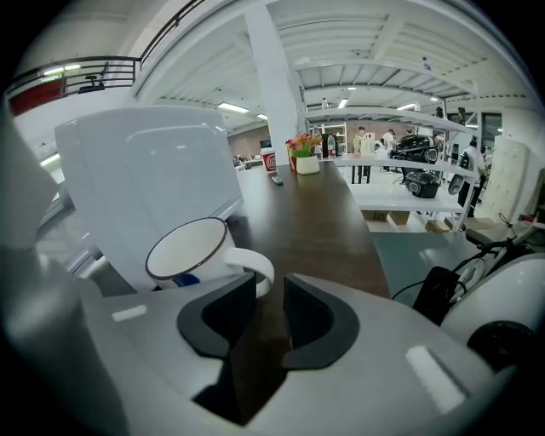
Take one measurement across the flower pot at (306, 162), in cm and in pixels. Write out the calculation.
Actual size ≈ 10.1 cm
Edges: (297, 166), (319, 164)
Size in pixels = √((319 − 297)² + (166 − 164)²) = 22 px
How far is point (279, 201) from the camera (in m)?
0.354
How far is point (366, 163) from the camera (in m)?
0.844
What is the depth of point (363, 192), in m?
1.240
